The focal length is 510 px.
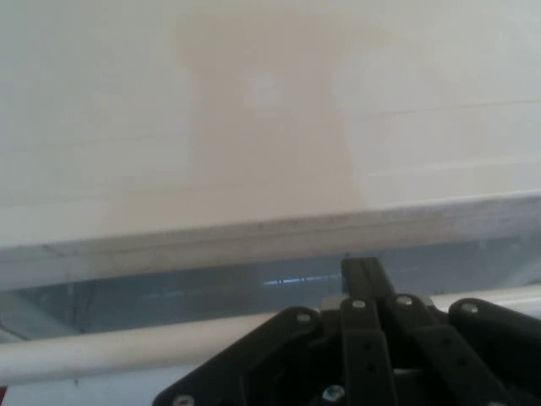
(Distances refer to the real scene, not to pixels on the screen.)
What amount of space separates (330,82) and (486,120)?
85 mm

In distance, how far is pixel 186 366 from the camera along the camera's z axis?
0.796 feet

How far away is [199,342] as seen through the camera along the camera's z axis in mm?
238

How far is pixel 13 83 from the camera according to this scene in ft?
0.92

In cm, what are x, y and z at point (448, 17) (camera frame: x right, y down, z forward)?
(10.5, -11.0, 30.7)

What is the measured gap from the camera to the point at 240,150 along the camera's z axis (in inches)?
10.41

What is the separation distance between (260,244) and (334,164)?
2.20 inches

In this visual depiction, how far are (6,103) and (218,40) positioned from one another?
120mm

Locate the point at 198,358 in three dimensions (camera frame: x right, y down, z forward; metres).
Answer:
(-0.034, 0.073, 0.240)

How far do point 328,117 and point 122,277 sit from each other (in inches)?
5.51

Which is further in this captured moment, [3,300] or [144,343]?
[3,300]

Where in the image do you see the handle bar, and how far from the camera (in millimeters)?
(128, 352), 235 millimeters

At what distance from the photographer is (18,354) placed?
0.23 metres

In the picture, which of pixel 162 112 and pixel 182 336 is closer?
pixel 182 336

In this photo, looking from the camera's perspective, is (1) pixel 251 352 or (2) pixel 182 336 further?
(2) pixel 182 336

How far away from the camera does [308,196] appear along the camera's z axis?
25.4cm

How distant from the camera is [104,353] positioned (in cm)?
23.4

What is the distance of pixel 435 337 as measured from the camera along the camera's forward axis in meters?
0.11
